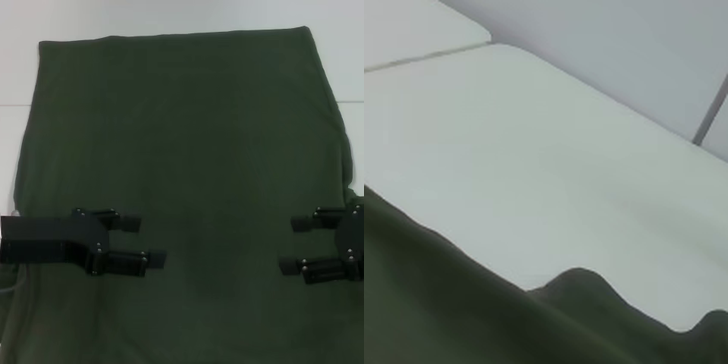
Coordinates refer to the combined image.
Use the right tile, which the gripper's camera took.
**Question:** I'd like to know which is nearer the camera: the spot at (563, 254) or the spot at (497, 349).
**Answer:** spot at (497, 349)

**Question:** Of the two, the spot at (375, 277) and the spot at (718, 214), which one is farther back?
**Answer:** spot at (718, 214)

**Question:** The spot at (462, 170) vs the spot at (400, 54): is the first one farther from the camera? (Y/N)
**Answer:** N.

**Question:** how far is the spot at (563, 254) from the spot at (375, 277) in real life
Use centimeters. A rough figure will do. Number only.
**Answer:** 14

